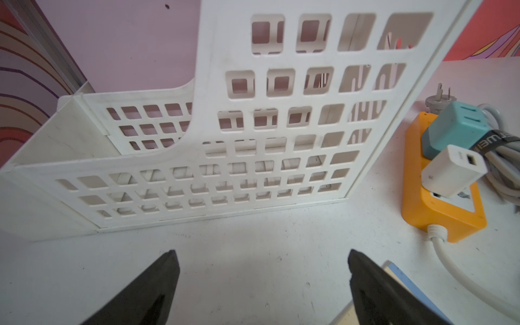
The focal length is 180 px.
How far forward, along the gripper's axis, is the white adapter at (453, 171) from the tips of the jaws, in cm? ~7.0 cm
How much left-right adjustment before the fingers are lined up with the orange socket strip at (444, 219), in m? 0.162 m right
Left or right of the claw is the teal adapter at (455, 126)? right
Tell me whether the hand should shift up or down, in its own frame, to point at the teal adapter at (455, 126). up
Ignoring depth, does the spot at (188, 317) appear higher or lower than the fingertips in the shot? lower
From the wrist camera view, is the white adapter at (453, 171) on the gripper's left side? no
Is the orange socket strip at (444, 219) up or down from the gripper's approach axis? down
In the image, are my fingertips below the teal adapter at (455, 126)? yes
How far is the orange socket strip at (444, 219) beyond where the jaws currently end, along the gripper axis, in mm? ~58 mm
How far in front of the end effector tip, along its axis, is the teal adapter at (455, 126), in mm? ~103 mm
